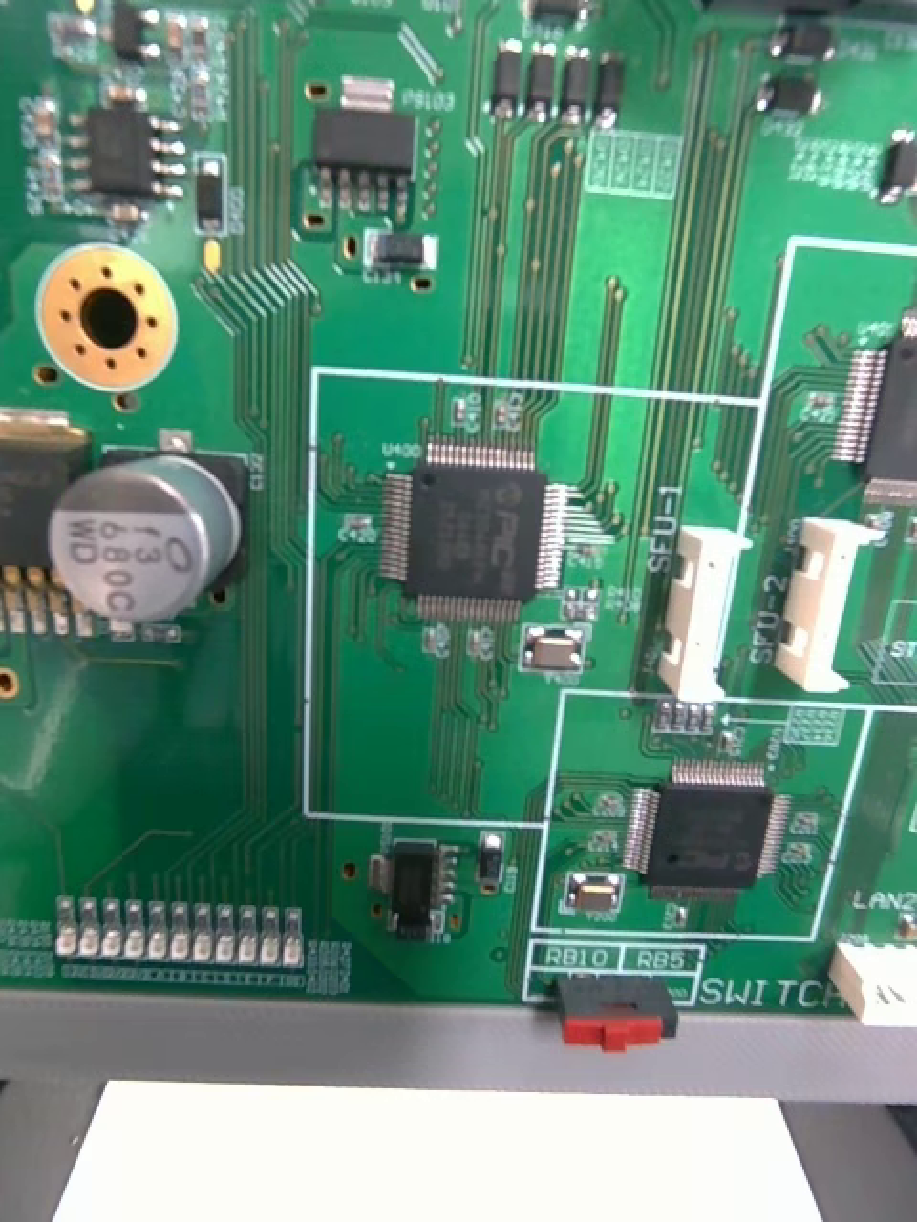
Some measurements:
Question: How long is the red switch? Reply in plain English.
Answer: Looks like 10 millimeters.

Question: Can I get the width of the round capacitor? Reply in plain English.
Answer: Just about 13 millimeters.

